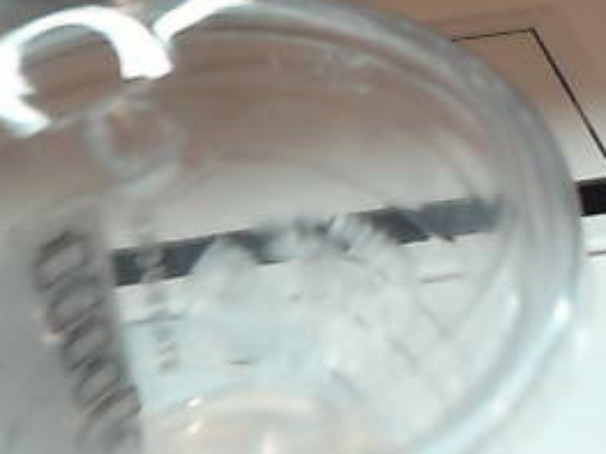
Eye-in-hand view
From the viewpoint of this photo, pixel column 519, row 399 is 25 centimetres away.
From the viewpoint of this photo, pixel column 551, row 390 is 26 centimetres away.
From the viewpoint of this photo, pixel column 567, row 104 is 34 centimetres away.
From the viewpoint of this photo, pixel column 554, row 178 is 31 centimetres away.
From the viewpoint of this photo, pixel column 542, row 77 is 35 centimetres away.
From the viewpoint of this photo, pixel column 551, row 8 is 38 centimetres away.
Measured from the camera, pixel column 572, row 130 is 33 centimetres away.
